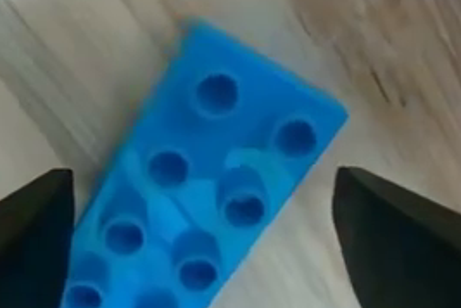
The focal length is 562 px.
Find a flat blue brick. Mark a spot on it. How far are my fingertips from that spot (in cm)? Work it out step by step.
Where the fingertips would meet: pixel (212, 195), depth ≈ 11.0 cm
Flat blue brick: pixel (192, 239), depth ≈ 10.6 cm
Ahead = object depth − fingertip depth = 10.6 − 11.0 = -0.4 cm
Right of the fingertips ≈ -0.4 cm
Down from the fingertips ≈ 0.8 cm
Distance = √(ahead² + right² + down²) = √((-0.4)² + (-0.4)² + 0.8²) = 1.0 cm
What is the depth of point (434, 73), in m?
0.106
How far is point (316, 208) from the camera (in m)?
0.115
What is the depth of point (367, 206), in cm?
9.2
